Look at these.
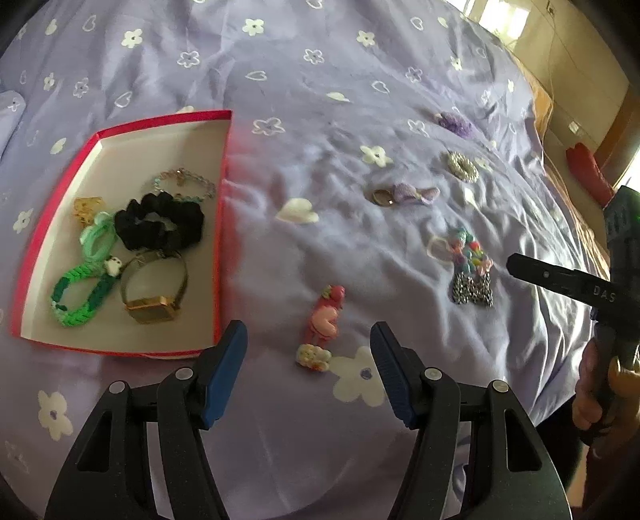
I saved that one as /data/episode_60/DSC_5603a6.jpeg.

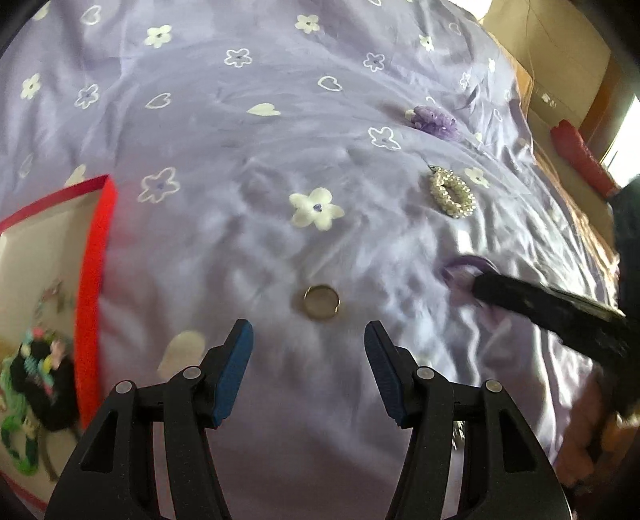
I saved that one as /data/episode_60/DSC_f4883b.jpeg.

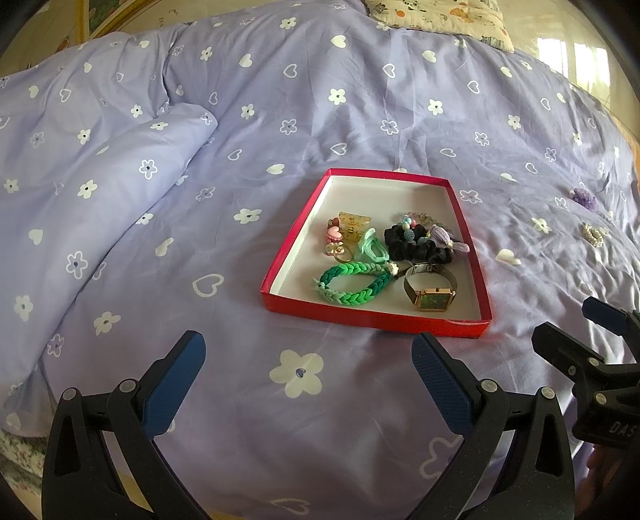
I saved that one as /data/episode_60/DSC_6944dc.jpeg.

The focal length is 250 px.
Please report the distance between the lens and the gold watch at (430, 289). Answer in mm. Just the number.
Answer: 203
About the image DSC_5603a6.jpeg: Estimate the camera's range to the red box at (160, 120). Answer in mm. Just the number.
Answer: 242
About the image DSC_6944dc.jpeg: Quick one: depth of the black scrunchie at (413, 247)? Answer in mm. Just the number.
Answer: 258
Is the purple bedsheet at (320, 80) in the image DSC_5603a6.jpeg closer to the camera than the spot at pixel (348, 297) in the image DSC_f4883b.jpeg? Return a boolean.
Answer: false
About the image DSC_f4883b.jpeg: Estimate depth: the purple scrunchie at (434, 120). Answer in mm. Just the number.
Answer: 278
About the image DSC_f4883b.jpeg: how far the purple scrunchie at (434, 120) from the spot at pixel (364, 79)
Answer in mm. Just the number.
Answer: 144
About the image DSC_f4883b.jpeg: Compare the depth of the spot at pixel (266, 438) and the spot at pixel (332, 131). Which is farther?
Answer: spot at pixel (332, 131)
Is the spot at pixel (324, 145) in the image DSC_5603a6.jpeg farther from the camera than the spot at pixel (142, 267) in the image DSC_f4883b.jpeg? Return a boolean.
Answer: true
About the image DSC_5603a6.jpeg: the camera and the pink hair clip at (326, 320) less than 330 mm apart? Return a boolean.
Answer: true
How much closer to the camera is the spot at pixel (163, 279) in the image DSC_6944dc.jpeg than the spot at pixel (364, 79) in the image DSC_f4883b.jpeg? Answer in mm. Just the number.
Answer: 48
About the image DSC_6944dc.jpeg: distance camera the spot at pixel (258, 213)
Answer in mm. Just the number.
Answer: 369
